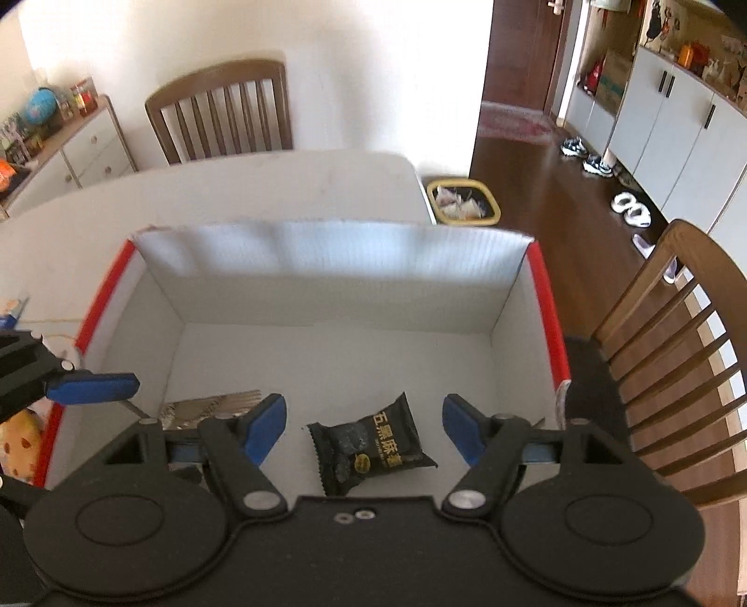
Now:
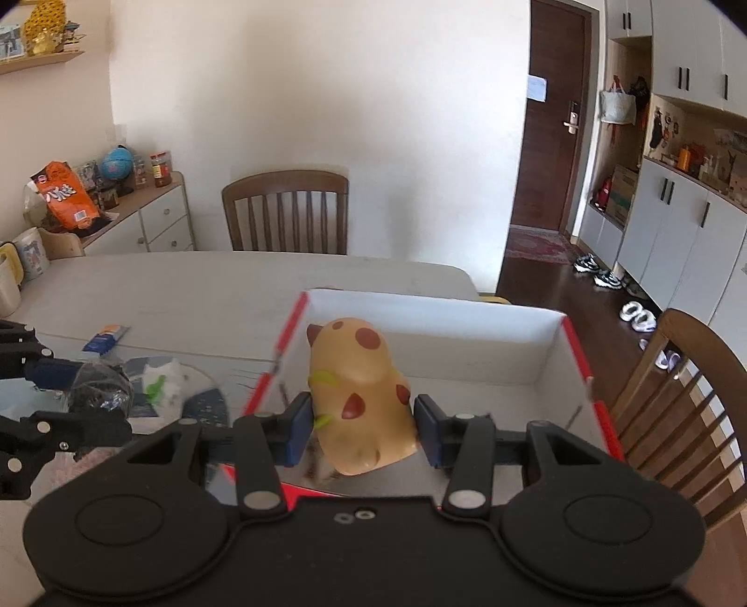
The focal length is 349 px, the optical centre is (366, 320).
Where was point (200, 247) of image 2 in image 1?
[138, 165]
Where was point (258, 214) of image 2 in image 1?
[189, 117]
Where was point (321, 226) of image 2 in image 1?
[260, 118]
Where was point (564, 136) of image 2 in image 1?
[548, 16]
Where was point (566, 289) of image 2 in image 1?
[551, 173]
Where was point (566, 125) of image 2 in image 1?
[550, 5]
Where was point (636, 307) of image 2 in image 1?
[628, 199]
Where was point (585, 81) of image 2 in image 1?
out of view
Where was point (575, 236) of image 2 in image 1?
[562, 118]
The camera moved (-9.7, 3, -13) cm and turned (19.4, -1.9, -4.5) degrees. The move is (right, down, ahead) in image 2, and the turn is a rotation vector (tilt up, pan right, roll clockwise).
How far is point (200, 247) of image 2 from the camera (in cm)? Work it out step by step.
Same point in image 1: (138, 165)
Lens distortion: too large to triangulate
Estimated depth ≈ 136.6 cm
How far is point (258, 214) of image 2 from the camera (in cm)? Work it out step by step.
Same point in image 1: (189, 117)
Lens distortion: too large to triangulate
Estimated depth ≈ 118.9 cm
